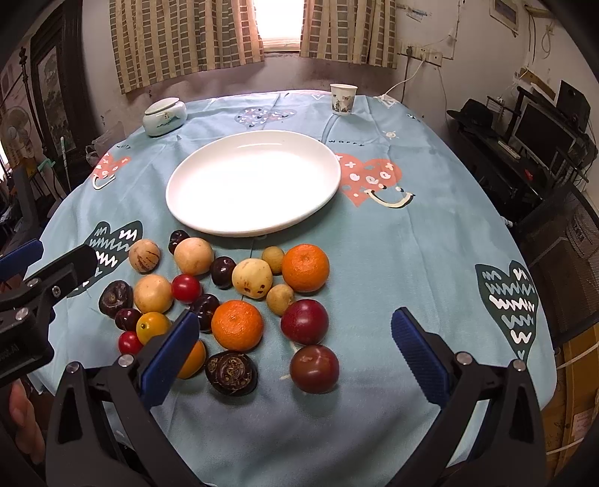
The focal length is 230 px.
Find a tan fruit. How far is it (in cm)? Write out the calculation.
Location: (252, 274)
Endpoints: (232, 275), (272, 280)
Size in the image = √((272 - 232)² + (280 - 275)²) = 40 px
True size ≈ 3.8 cm
Depth = focal length × true size / size in the image = 230 × 3.8 / 40 = 21.9 cm
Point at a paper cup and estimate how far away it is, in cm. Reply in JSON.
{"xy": [341, 93], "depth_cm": 49.0}
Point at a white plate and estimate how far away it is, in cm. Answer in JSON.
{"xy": [261, 181], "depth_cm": 33.7}
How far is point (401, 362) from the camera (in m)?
0.176
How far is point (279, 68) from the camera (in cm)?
94.2
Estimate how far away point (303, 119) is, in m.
0.510
